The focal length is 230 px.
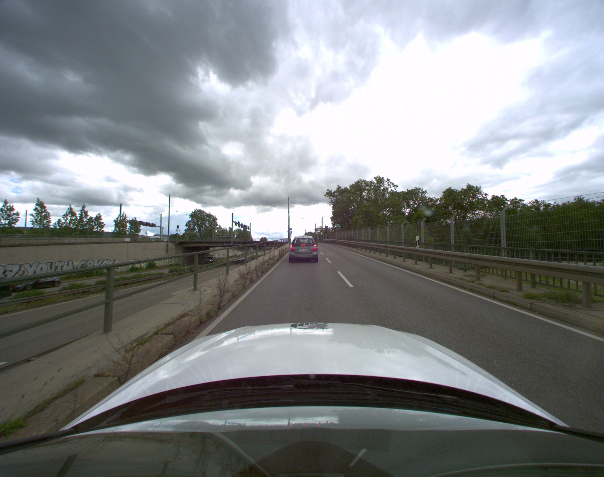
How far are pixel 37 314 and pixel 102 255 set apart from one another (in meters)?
30.1

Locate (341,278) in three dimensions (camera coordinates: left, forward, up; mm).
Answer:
(-1290, 8296, -1510)

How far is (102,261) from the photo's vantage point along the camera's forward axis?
1513 inches

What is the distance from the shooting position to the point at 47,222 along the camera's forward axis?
39004 mm

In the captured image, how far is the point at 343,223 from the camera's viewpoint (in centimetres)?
4701

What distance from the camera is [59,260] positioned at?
31.5 metres

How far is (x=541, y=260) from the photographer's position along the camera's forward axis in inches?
230

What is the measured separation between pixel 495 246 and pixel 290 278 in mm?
6964

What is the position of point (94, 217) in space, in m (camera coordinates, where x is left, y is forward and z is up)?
(46.37, 49.62, 4.26)

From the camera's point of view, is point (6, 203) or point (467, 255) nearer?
point (467, 255)

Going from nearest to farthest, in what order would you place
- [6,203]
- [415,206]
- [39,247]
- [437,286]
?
[437,286], [39,247], [6,203], [415,206]

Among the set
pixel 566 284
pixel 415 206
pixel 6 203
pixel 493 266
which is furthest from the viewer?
pixel 415 206

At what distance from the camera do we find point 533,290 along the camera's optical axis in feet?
18.3

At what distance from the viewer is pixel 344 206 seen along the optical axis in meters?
41.2

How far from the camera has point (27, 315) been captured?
1409cm

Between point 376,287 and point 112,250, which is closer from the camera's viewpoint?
point 376,287

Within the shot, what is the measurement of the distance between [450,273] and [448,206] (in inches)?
2634

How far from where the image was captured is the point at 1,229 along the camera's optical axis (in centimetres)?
3836

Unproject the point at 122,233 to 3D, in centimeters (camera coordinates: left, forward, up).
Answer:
(4530, 5571, 95)

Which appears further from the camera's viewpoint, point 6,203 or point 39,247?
point 6,203

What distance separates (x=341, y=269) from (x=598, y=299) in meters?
7.30

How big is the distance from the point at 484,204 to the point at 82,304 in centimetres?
7855

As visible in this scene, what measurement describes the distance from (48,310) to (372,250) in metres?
24.6
